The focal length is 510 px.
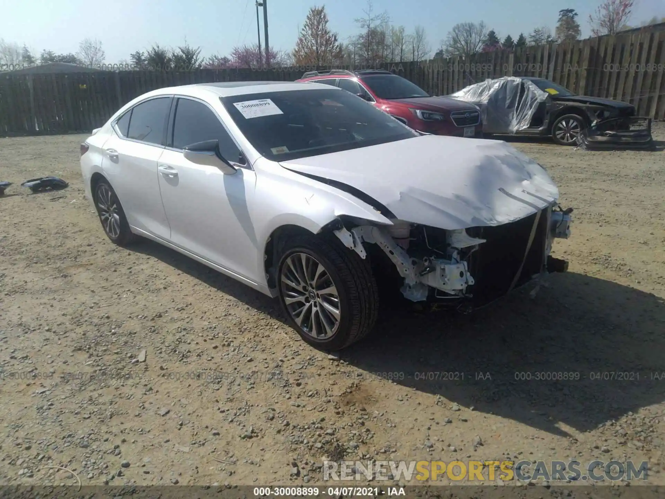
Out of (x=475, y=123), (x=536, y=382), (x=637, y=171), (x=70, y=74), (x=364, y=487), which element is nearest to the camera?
(x=364, y=487)

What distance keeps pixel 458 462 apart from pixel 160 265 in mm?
3739

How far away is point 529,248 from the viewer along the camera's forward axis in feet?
11.3

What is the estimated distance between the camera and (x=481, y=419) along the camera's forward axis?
2877 mm

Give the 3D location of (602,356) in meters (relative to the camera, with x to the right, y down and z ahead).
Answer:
(1.78, 0.71, 3.38)

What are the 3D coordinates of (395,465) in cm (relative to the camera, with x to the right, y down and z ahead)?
(31, 109, 259)

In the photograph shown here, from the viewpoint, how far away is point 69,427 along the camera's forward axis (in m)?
2.97

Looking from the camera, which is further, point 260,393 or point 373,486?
point 260,393

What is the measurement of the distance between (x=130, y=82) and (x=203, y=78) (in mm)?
2616

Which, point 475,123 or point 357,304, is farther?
point 475,123

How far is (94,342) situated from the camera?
12.8 feet

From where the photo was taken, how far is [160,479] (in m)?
2.58

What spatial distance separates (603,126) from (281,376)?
10.2m

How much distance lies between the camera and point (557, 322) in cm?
382

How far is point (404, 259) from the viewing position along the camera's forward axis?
3.07 m

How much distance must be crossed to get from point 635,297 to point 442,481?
2.62 meters

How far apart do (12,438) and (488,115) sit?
12386mm

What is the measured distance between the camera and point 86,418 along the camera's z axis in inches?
120

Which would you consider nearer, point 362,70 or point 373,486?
point 373,486

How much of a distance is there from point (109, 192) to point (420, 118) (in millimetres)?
6330

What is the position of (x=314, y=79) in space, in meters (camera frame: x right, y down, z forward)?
(-0.41, -3.90, 11.77)

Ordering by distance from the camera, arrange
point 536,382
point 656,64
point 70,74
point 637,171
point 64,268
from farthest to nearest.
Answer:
point 70,74 > point 656,64 > point 637,171 > point 64,268 > point 536,382

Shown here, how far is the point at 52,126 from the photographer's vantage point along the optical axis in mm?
18062
